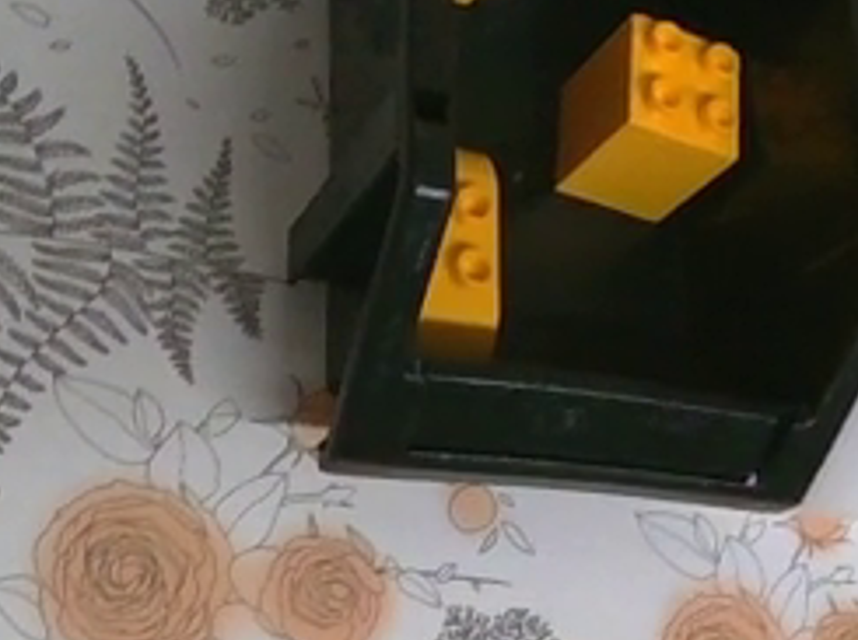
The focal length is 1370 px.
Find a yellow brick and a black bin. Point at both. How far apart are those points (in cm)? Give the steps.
Yellow brick: pixel (649, 110), depth ~ 32.8 cm
Black bin: pixel (688, 354), depth ~ 36.1 cm
Offset across the image ~ 5.8 cm
Depth offset = 36.1 - 32.8 = 3.3 cm
Total distance = sqrt(offset across the image**2 + depth offset**2) = sqrt(5.8**2 + 3.3**2) = 6.7 cm
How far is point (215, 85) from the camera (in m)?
0.322
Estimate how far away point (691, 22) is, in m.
0.377
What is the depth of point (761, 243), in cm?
33.9
